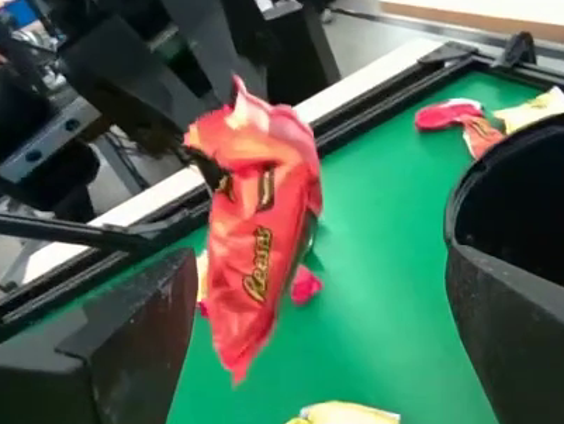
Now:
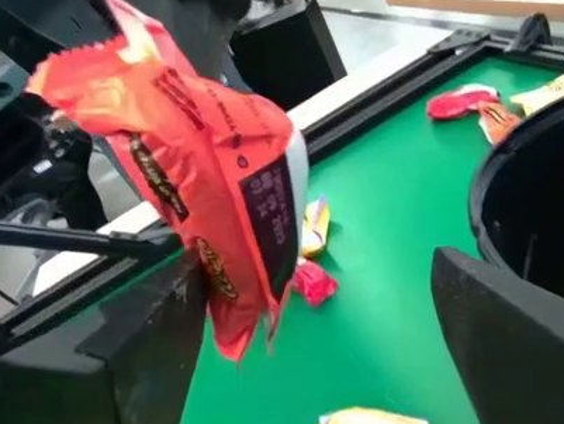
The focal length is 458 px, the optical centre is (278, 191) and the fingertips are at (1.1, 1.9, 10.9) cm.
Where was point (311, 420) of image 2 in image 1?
[293, 412]
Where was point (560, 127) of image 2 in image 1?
[529, 150]
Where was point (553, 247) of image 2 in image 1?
[523, 257]
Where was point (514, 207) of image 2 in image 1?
[487, 221]
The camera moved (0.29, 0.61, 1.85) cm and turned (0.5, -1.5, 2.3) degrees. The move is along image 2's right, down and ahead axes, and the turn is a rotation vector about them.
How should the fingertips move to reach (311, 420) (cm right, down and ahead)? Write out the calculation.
Same point in image 1: (293, 412)
Lens distortion: small
Without the rotation = (293, 412) rotated by (-0.5, 1.5, -2.3) degrees = (314, 416)
Parallax in y = 416 − 420 = -4 px, too small to triangulate
Depth by eye ≈ 31.5 cm
Right of the camera ≈ 2.3 cm
Down from the camera ≈ 15.9 cm
From the fingertips = (right, down, depth) − fingertips = (2.3, 15.9, 31.5) − (1.1, 1.9, 10.9) = (1.2, 14.0, 20.6) cm
Between the fingers? no
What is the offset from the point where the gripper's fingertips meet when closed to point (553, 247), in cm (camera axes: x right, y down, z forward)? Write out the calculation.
Same point in image 1: (523, 257)
Lens distortion: small, but the shift is too small to rely on once the turn is undone
Depth by eye ≈ 26.8 cm
Right of the camera ≈ 16.3 cm
Down from the camera ≈ 3.3 cm
From the fingertips = (right, down, depth) − fingertips = (16.3, 3.3, 26.8) − (1.1, 1.9, 10.9) = (15.2, 1.4, 15.9) cm
Between the fingers? no
